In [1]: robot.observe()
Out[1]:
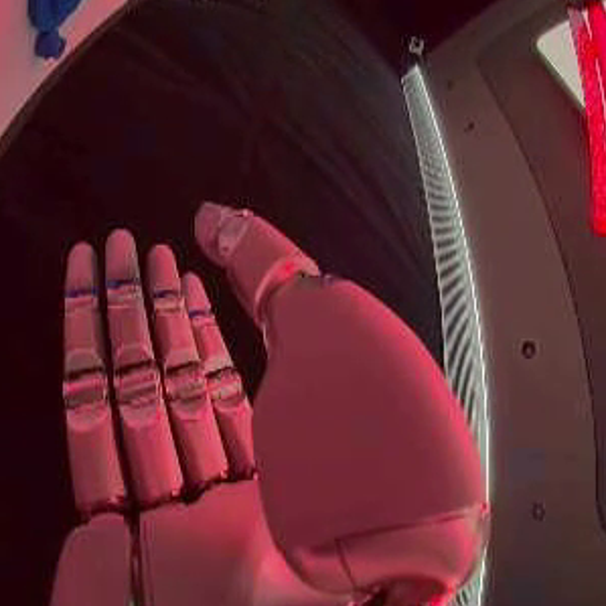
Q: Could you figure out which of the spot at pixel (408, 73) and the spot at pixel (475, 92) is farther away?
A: The spot at pixel (408, 73)
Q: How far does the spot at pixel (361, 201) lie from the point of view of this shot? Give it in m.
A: 1.3 meters
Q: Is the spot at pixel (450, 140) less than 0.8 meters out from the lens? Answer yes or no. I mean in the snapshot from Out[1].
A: No
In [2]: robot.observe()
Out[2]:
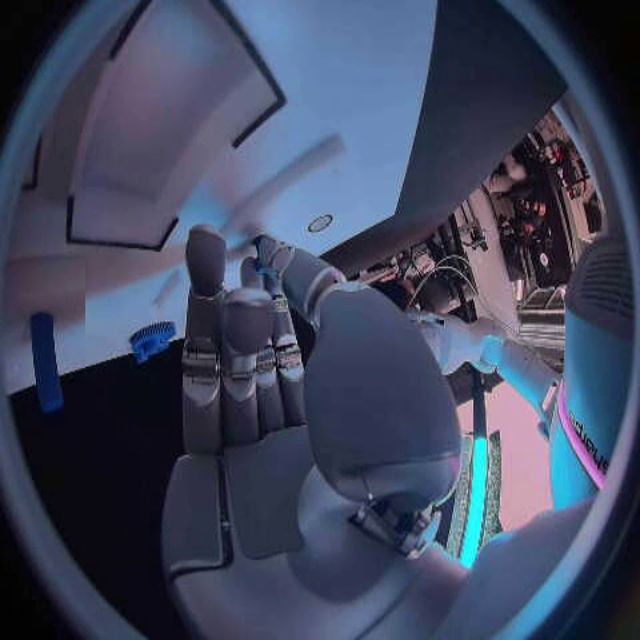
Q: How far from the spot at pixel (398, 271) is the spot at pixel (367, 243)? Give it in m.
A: 1.3 meters
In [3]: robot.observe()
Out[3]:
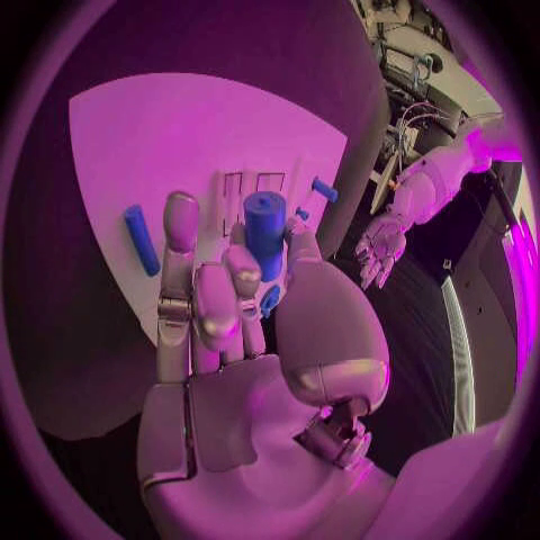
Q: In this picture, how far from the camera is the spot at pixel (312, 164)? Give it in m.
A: 0.2 meters
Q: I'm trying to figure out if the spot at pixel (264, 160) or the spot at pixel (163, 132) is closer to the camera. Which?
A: The spot at pixel (163, 132)
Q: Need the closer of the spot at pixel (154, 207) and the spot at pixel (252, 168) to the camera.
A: The spot at pixel (154, 207)
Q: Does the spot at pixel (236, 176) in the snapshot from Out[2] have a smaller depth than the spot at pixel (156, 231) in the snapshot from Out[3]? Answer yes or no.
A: Yes
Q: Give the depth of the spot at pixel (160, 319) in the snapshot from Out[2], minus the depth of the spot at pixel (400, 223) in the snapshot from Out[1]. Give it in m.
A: -1.3 meters
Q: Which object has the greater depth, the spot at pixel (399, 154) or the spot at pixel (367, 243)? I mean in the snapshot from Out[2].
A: The spot at pixel (367, 243)
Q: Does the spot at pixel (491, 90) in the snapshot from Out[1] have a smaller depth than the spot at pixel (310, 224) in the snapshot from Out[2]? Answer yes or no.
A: No
